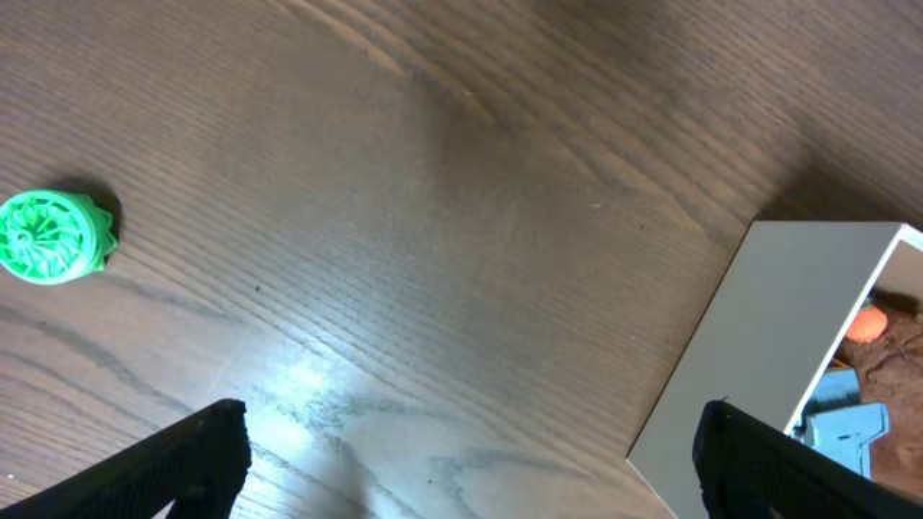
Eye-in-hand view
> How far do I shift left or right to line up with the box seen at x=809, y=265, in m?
0.189 m to the right, more or less.
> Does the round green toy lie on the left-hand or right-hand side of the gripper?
Looks like left.
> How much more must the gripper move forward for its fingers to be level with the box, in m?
The box: 0.156 m.
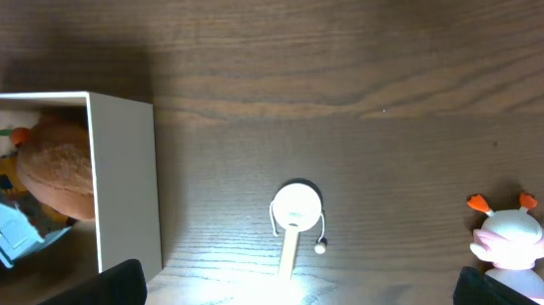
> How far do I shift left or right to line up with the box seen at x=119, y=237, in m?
0.154 m to the left, more or less.
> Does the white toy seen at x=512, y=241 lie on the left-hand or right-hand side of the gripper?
Looks like right.
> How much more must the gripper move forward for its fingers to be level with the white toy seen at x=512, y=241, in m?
The white toy seen at x=512, y=241: 0.171 m.
